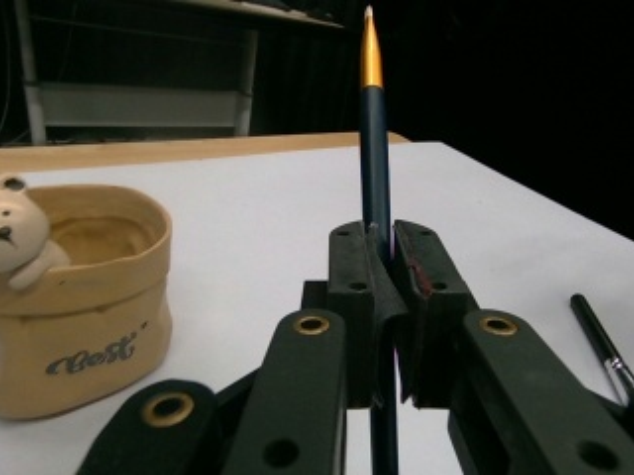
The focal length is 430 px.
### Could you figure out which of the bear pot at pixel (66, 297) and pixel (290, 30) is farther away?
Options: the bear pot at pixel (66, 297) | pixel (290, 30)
pixel (290, 30)

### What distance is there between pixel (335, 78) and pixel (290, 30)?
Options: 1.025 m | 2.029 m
1.025 m

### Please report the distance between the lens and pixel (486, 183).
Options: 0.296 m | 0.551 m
0.551 m

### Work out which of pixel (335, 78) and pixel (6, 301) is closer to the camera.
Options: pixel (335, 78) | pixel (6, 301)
pixel (6, 301)

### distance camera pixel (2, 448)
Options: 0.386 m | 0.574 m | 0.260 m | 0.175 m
0.175 m

